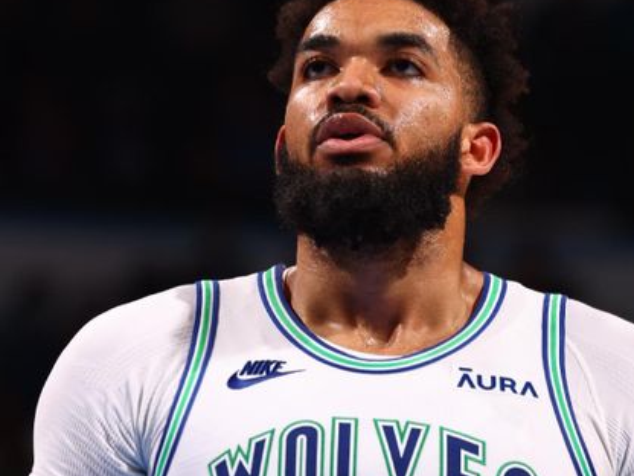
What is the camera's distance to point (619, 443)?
22.7 ft

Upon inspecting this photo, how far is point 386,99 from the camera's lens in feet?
23.6

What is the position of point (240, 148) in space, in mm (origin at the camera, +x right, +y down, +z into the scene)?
(-480, -556, 24294)

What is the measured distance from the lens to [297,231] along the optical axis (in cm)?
724

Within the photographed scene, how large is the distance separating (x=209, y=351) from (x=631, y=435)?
0.78 m

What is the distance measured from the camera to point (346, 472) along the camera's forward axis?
6672 millimetres

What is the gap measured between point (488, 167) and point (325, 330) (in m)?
0.62

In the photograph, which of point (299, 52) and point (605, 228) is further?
point (605, 228)

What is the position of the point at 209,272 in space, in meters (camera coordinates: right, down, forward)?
(-0.59, 0.19, 21.48)

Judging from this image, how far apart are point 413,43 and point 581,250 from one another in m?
15.8

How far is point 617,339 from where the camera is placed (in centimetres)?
716

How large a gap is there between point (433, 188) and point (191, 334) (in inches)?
21.0

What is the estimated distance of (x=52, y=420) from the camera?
275 inches

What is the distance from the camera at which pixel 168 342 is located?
23.2 ft

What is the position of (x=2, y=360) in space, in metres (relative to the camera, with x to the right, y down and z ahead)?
(-1.70, 0.66, 21.06)

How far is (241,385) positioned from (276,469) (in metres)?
0.28

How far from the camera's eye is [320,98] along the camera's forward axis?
724 cm

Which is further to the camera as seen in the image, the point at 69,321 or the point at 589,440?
the point at 69,321

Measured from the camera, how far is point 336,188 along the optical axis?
7.07m

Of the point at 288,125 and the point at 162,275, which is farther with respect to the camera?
the point at 162,275

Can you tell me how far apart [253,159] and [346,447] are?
17.4 metres
